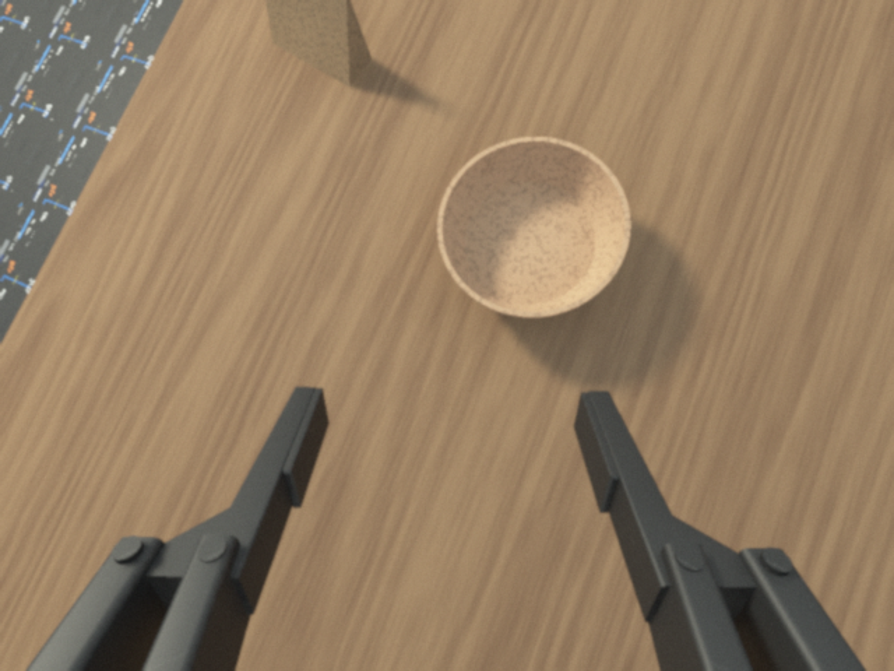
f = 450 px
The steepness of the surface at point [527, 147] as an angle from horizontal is 77°.
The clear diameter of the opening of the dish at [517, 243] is 8.6 cm.
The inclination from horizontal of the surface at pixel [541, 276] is 0°.
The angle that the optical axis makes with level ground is 78°.
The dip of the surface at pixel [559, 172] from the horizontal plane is 60°.
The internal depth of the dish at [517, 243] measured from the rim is 2.3 cm.
